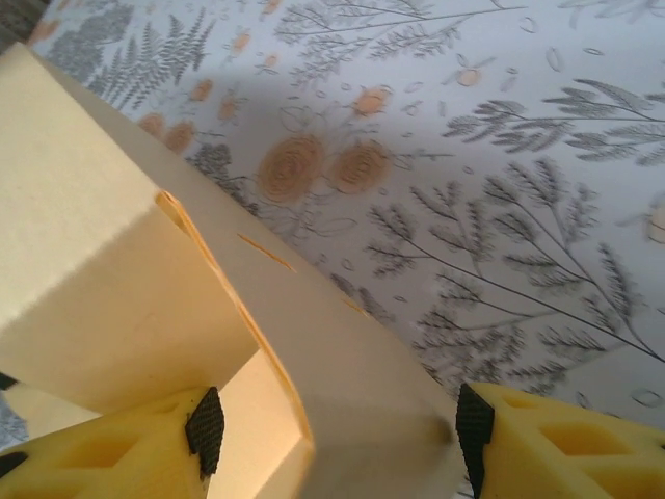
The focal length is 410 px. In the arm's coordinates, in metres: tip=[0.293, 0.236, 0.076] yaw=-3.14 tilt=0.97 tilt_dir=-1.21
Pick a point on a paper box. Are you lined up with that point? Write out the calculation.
Paper box: at (121, 312)
Spot straight below the gripper: (420, 416)
Offset right in the image ≈ -0.022 m
Offset up in the image ≈ 0.014 m
Image right, in the arm's axes = (cos(yaw), sin(yaw)) = (cos(-3.14), sin(-3.14)) = (-1.000, -0.002)
Image up, in the arm's axes = (-sin(yaw), cos(yaw)) = (0.002, -1.000)
Move = offset right × image right + offset up × image up = -0.022 × (-1.000, -0.002) + 0.014 × (0.002, -1.000) = (0.022, -0.014) m
New position = tip + move = (0.293, 0.236) + (0.022, -0.014) = (0.315, 0.222) m
Length of the move = √(0.022² + (-0.014)²) = 0.026 m
Lined up (within 0.02 m)? 0.026 ≥ 0.02, so no
